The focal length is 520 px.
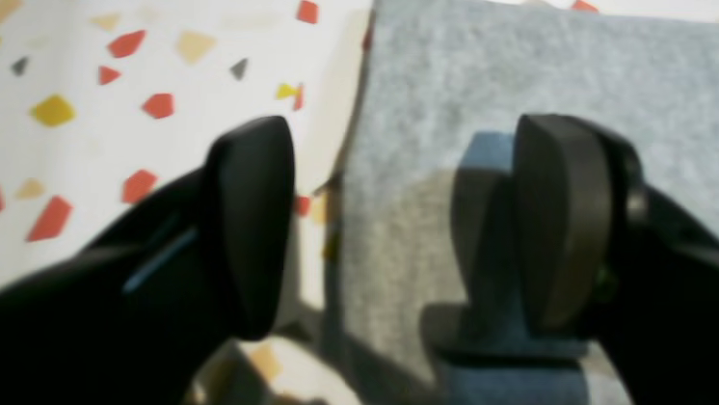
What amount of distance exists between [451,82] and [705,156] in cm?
7.2

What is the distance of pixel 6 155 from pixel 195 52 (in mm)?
56

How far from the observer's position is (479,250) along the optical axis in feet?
0.40

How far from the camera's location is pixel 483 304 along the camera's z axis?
0.390 ft

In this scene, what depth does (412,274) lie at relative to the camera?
126 mm

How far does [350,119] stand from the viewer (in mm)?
147

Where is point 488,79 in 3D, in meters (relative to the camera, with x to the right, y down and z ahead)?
(0.035, -0.033, 0.139)

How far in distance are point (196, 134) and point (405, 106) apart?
58 millimetres

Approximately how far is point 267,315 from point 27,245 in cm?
8.2

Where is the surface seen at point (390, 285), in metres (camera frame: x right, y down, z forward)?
(0.008, 0.020, 0.126)

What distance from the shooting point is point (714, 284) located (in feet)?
0.20

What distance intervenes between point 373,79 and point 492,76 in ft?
0.11

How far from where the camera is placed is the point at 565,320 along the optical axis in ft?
0.27

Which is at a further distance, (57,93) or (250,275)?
(57,93)

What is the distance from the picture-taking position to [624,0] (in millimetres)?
152

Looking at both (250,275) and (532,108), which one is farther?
(532,108)

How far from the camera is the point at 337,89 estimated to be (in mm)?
150

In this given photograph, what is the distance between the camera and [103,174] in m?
0.15

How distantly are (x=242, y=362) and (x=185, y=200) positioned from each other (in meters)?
0.06

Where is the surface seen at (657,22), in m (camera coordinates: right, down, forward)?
(0.088, -0.053, 0.144)

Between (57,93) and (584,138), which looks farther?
(57,93)
